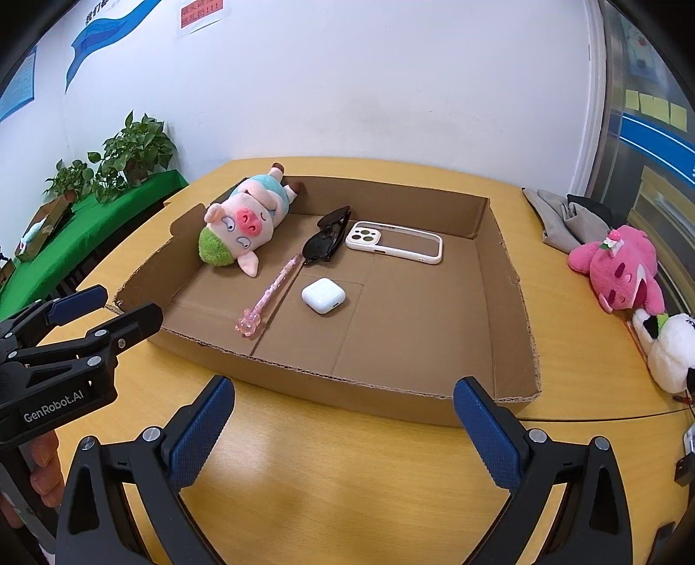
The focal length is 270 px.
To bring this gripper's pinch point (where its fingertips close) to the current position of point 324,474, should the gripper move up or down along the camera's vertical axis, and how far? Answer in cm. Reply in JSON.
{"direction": "down", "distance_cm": 11.2}

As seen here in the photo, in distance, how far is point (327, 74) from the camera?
62.7 centimetres

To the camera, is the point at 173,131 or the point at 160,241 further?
the point at 173,131

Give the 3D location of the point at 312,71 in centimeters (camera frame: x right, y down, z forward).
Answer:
(-10.0, -73.4, 62.4)

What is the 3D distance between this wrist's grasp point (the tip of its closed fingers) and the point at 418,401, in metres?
0.074

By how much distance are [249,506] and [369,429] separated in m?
0.130

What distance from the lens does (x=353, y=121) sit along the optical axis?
73.1cm

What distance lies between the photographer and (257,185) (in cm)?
35.7

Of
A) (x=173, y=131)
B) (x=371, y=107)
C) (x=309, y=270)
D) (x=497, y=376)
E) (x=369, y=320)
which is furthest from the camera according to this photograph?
(x=173, y=131)

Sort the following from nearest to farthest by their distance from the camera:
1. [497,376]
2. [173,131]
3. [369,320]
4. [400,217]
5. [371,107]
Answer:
[497,376]
[369,320]
[400,217]
[371,107]
[173,131]

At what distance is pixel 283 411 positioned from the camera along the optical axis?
0.234 metres

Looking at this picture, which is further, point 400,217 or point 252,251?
point 400,217

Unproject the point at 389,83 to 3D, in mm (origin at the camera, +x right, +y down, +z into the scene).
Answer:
(138, -657, 609)

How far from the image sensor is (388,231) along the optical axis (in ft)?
1.423

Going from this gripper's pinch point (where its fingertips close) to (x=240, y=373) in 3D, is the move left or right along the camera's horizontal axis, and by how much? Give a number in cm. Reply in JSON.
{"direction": "left", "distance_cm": 9.6}

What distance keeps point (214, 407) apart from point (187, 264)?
1.123ft

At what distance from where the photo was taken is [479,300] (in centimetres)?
32.4

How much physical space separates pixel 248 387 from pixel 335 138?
0.831 metres

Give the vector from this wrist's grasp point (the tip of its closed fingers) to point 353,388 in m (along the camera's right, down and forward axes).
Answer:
(0.005, 0.024, 0.046)

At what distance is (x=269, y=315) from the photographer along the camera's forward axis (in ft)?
1.025

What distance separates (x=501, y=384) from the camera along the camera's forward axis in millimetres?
223

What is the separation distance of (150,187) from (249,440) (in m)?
1.201

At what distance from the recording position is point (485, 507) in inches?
6.08

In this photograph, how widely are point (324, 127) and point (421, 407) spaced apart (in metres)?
0.891

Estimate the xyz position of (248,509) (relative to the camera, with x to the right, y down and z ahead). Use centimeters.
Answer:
(-8.1, 17.8, 16.4)

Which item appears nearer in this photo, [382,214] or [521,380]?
[521,380]

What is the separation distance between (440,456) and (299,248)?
1.114ft
